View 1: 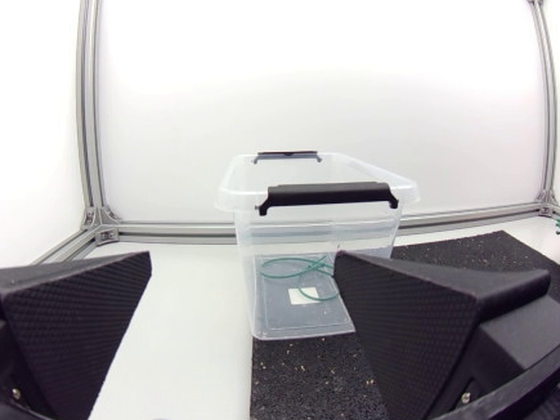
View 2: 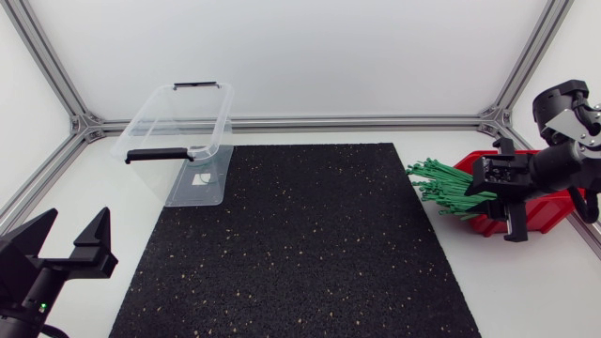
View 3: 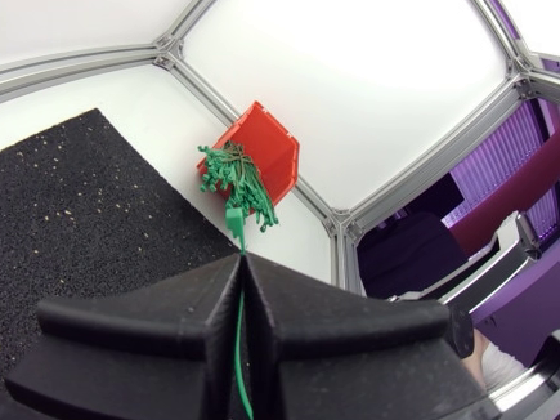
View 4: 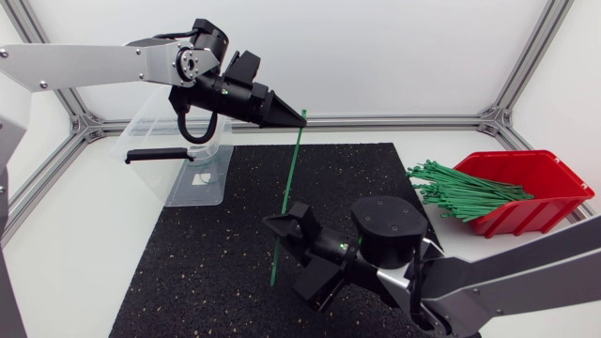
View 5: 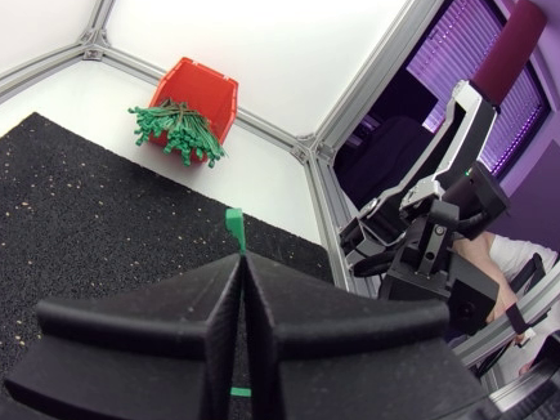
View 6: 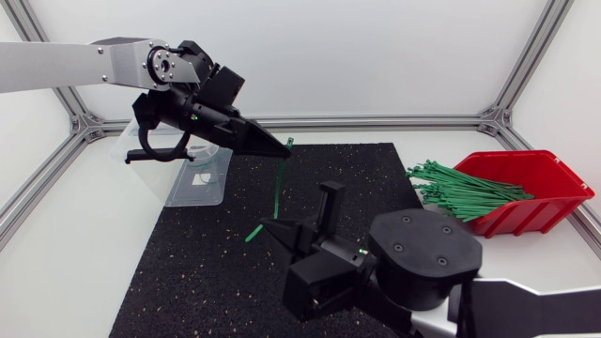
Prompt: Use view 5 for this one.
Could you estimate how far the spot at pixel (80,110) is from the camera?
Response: approx. 428 mm

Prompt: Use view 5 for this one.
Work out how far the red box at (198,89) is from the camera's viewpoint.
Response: approx. 598 mm

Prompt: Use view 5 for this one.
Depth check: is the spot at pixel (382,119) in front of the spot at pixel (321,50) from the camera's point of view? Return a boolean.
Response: false

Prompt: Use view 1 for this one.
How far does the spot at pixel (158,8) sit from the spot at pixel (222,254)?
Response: approx. 560 mm

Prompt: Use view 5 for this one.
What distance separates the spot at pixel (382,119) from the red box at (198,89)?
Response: approx. 1665 mm

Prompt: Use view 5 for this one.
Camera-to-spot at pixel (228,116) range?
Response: approx. 499 mm

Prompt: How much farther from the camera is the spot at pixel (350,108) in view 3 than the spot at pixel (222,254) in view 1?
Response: 157 mm

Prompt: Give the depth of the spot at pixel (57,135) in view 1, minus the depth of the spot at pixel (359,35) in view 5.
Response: -217 mm

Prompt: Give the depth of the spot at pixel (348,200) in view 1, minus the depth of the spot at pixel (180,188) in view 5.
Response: -205 mm

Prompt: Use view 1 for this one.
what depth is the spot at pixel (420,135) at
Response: approx. 624 mm

